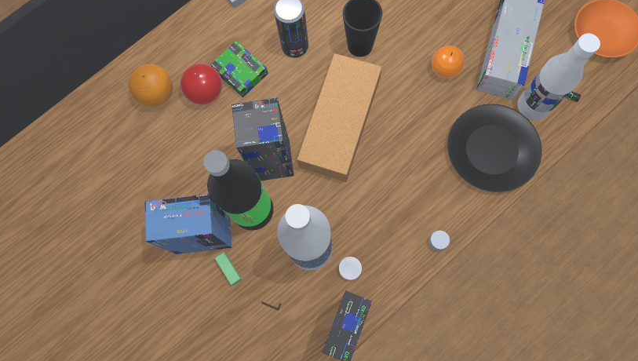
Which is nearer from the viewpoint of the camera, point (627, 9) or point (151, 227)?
point (151, 227)

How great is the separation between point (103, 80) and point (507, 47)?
2.496ft

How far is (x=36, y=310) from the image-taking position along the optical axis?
0.944 m

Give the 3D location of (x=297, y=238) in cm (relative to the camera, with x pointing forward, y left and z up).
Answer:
(72.5, 2.9, -7.8)

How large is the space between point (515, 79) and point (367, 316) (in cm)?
48.4

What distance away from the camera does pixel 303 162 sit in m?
0.943

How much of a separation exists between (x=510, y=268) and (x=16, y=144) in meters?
1.501

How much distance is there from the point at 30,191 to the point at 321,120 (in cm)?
55.4

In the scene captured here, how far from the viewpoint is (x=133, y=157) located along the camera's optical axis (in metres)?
1.009

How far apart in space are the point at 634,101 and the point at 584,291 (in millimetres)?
717

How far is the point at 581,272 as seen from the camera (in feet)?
5.944

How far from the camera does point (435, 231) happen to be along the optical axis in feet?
3.040

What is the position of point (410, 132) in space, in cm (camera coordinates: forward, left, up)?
(100.0, -16.9, 8.9)

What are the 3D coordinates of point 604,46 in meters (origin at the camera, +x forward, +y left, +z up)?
(1.024, -0.538, 0.252)

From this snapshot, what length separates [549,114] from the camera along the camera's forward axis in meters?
0.998

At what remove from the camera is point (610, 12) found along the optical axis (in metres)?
1.035

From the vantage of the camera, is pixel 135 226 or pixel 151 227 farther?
pixel 135 226

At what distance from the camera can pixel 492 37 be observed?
1008mm

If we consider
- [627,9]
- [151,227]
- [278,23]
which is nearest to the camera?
[151,227]

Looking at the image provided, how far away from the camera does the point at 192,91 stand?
971 mm

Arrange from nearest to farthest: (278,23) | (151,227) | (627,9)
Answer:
(151,227), (278,23), (627,9)

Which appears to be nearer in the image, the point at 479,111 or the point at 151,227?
the point at 151,227

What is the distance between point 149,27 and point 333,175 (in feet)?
1.872
